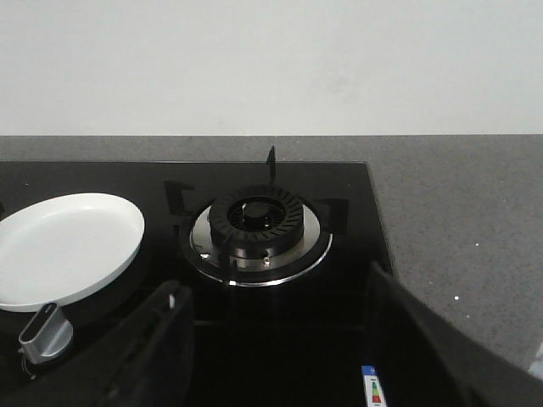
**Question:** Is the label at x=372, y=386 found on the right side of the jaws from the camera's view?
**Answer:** Yes.

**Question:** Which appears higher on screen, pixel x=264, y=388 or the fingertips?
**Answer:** In the image, the fingertips appear higher than pixel x=264, y=388.

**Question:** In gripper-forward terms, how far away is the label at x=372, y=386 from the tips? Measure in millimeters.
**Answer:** Something like 160 millimeters.

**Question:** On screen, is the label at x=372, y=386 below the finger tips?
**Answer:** Yes.

